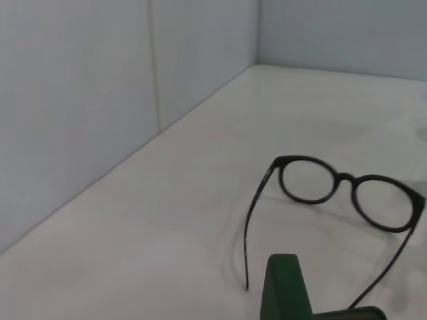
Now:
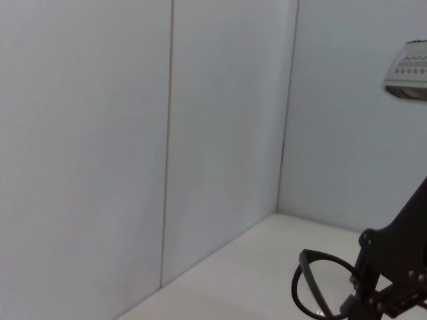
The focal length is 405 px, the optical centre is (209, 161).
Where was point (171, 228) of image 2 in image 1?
[160, 81]
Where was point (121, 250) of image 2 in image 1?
[121, 101]
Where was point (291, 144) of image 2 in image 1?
out of view
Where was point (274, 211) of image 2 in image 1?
[254, 62]
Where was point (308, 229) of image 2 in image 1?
[285, 74]
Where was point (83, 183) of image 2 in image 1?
[76, 40]
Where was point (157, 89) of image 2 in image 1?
out of view
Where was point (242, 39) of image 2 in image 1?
out of view
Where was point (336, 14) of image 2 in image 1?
out of view
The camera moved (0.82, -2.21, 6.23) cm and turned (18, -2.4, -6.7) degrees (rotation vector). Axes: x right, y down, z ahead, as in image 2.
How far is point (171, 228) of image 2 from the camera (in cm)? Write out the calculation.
Same point in image 1: (160, 81)
Lens distortion: small
With the camera's turn undone = (160, 81) rotated by (-18, 2.4, 6.7) degrees = (180, 205)
Shift in y = 205 - 228 = -23 px
Pixels from centre = 205 - 161 = 44 px
Depth = (focal length * move down - pixels from centre * move ahead) / shift = (405 * (-2.21) - 44 * 6.23) / (-23) = (-895.05 - 274.12) / (-23) = -1169.17 / (-23) = 50.8 cm
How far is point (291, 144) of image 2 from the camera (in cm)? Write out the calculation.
Same point in image 1: out of view, so can't triangulate
Depth by eye ≈ 80.7 cm
